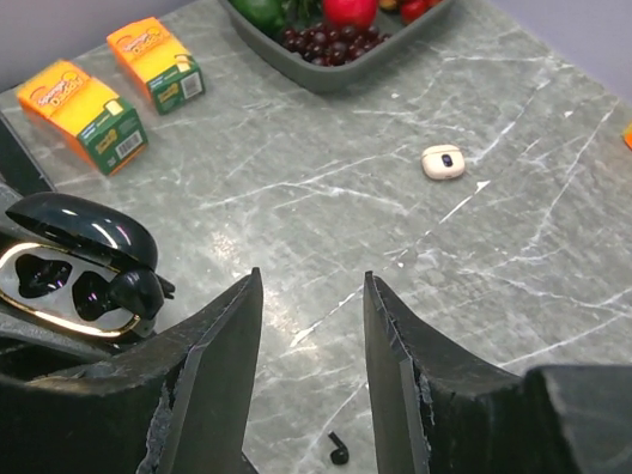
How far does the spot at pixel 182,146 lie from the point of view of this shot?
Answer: 60.2 centimeters
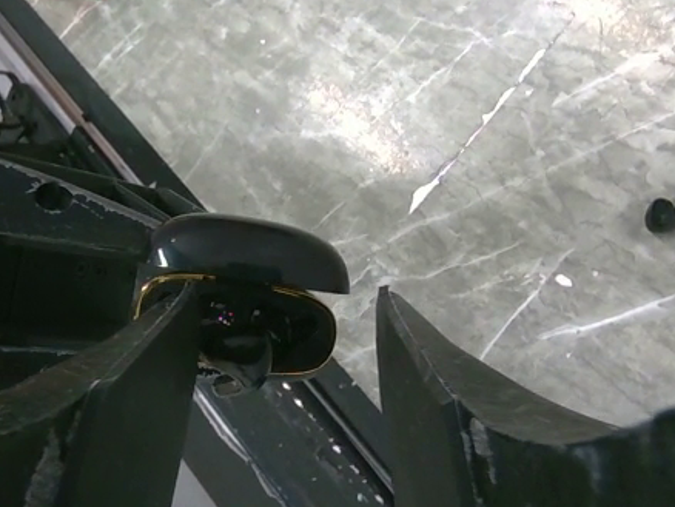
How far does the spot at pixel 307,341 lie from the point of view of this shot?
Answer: 16.1 centimeters
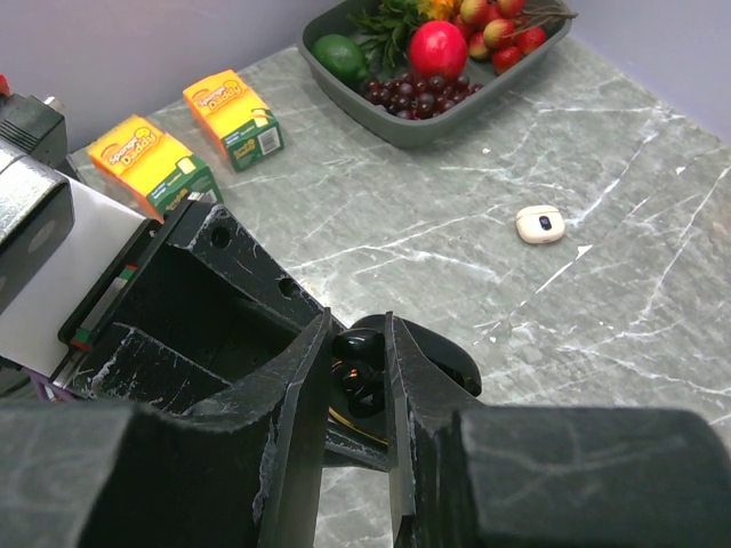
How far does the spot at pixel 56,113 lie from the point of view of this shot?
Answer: 11.6 centimeters
